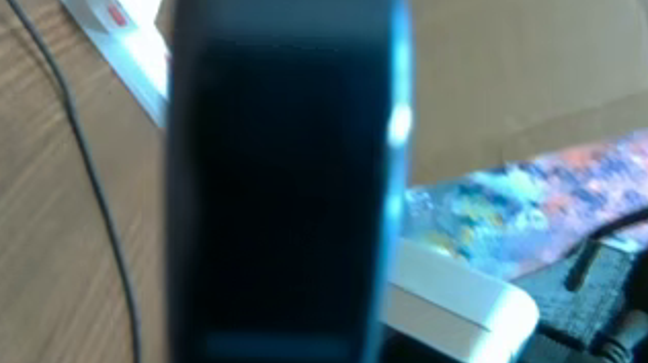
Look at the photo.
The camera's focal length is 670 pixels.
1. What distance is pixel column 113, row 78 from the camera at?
Approximately 20.2 in.
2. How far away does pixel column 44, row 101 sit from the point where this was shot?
Pixel column 44, row 101 sits about 16.7 in away.
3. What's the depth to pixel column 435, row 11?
It's roughly 32.6 in from the lens.
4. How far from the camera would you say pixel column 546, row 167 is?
Somewhere near 36.5 in.
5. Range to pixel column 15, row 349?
Around 13.5 in.
